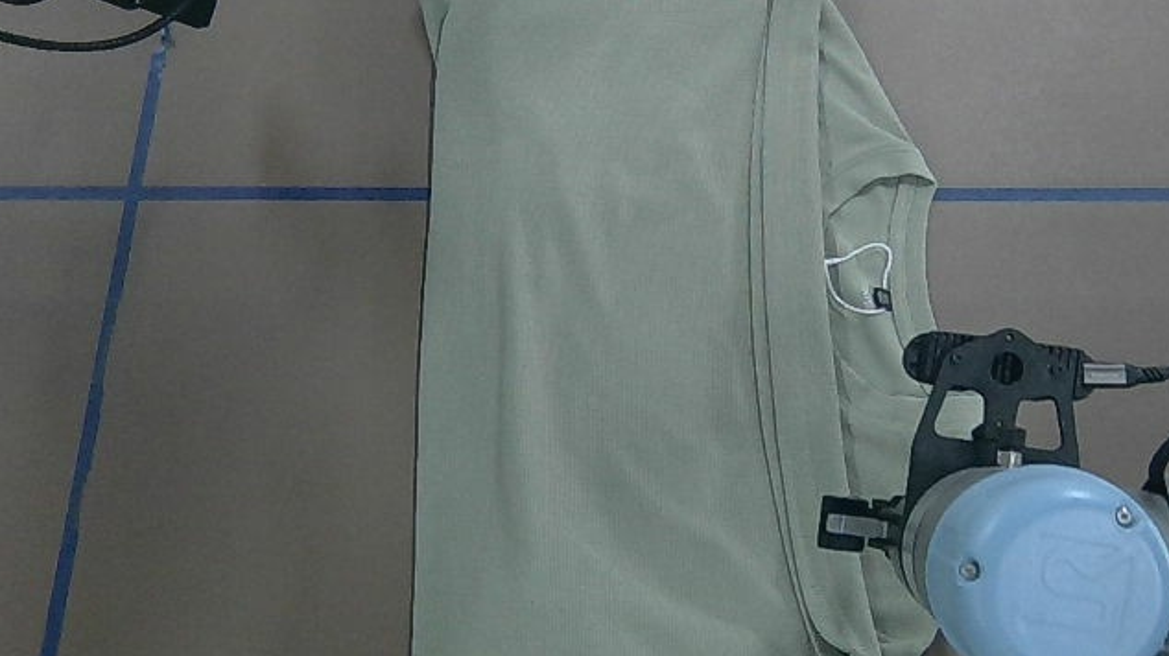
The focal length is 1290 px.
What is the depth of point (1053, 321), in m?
0.864
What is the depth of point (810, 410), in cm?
83.0
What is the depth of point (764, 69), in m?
0.928
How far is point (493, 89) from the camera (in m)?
0.904
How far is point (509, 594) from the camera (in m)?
0.770
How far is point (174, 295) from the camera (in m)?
0.865
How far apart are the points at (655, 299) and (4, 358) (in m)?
0.432
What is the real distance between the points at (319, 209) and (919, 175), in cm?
41.6
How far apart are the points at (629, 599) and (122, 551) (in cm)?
32.2
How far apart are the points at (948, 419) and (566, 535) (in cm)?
25.2
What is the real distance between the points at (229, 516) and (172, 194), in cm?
23.9
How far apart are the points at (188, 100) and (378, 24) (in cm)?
14.5
